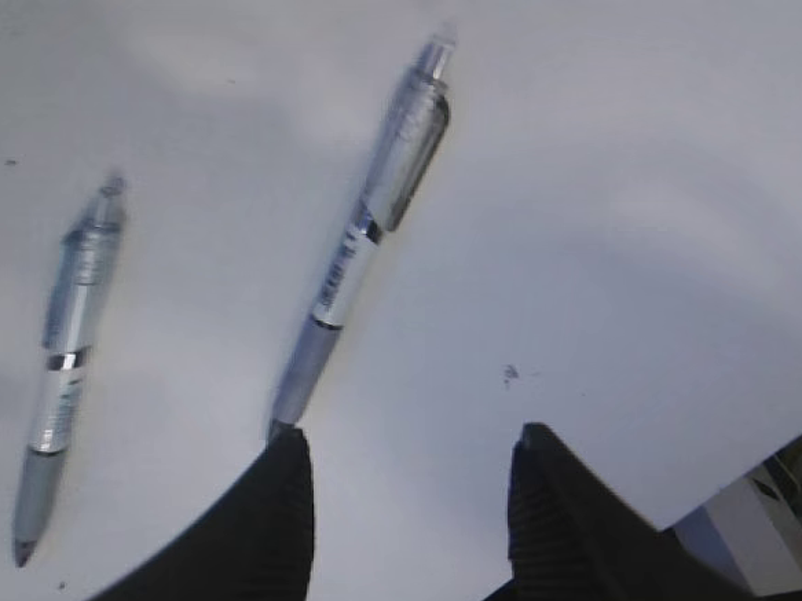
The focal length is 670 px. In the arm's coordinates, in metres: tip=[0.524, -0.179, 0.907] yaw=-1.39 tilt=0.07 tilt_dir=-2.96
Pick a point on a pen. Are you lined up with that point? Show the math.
Pen: at (363, 248)
Spot straight below the gripper: (401, 226)
Gap right in the image ≈ -0.012 m
Gap up in the image ≈ -0.005 m
Image right, in the arm's axes = (cos(yaw), sin(yaw)) = (cos(-1.39), sin(-1.39)) = (0.180, -0.984)
Image up, in the arm's axes = (-sin(yaw), cos(yaw)) = (0.984, 0.180)
Move = gap right * image right + gap up * image up = -0.012 * (0.180, -0.984) + (-0.005) * (0.984, 0.180) = (-0.007, 0.011) m
Goal = tip + move = (0.524, -0.179) + (-0.007, 0.011) = (0.517, -0.168) m
Length of the move = sqrt((-0.007)^2 + 0.011^2) = 0.013 m
Lined up (within 0.02 m)? 0.013 < 0.02, so yes
